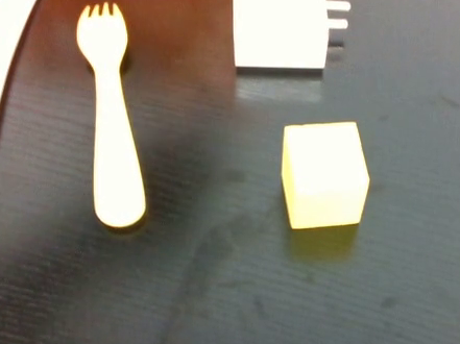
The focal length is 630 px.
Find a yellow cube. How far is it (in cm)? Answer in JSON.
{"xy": [323, 169], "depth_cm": 29.3}
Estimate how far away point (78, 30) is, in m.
0.355
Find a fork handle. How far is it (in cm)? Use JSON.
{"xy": [120, 205], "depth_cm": 30.2}
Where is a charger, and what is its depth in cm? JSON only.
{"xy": [280, 30], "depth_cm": 35.5}
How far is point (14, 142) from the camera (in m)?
0.324
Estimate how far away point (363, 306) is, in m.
0.301
